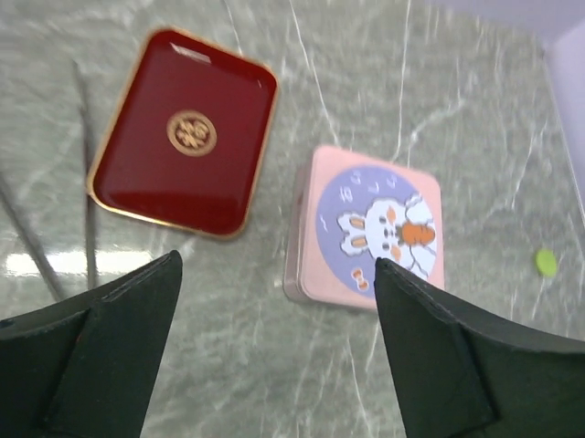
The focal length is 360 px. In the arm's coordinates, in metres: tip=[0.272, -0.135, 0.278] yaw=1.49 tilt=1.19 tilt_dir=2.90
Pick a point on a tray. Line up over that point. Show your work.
Tray: pixel (183, 137)
Going straight down, the gripper lands at: (195, 298)
Gap right in the image ≈ -0.031 m
Gap up in the image ≈ 0.186 m
Image right, in the arm's axes = (cos(yaw), sin(yaw)) = (cos(1.49), sin(1.49)) = (0.081, 0.997)
Image up, in the arm's axes = (-sin(yaw), cos(yaw)) = (-0.997, 0.081)
Move = gap right × image right + gap up × image up = -0.031 × (0.081, 0.997) + 0.186 × (-0.997, 0.081) = (-0.188, -0.016) m
Goal = tip + move = (0.272, -0.135) + (-0.188, -0.016) = (0.084, -0.151) m
Distance to move = √((-0.188)² + (-0.016)²) = 0.189 m
Lined up before the move (within 0.02 m)? 0.189 ≥ 0.02, so no
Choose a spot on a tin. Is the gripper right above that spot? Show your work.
Tin: pixel (373, 230)
Going straight down, the gripper lands at: (195, 298)
Gap right in the image ≈ 0.187 m
Gap up in the image ≈ 0.080 m
Image right, in the arm's axes = (cos(yaw), sin(yaw)) = (cos(1.49), sin(1.49)) = (0.081, 0.997)
Image up, in the arm's axes = (-sin(yaw), cos(yaw)) = (-0.997, 0.081)
Move = gap right × image right + gap up × image up = 0.187 × (0.081, 0.997) + 0.080 × (-0.997, 0.081) = (-0.065, 0.193) m
Goal = tip + move = (0.272, -0.135) + (-0.065, 0.193) = (0.207, 0.058) m
Distance to move = √((-0.065)² + 0.193²) = 0.204 m
Lined up (within 0.02 m)? 0.204 ≥ 0.02, so no
